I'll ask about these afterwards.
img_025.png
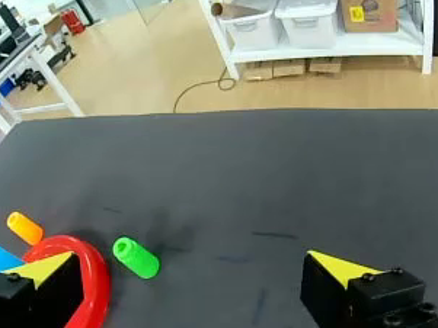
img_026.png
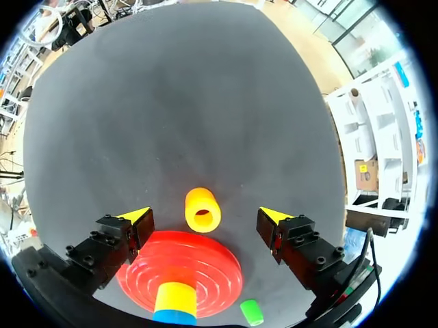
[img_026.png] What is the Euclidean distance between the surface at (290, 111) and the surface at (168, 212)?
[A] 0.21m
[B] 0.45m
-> [A] 0.21m
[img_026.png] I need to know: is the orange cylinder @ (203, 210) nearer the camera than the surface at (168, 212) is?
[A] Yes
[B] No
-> [A] Yes
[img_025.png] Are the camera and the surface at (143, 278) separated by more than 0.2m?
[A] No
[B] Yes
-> [B] Yes
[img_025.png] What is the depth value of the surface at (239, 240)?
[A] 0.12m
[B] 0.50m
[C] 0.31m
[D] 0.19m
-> [C] 0.31m
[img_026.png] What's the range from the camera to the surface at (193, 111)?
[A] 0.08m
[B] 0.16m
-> [B] 0.16m
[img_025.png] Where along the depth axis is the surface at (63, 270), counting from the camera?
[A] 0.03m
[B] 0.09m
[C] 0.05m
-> [B] 0.09m
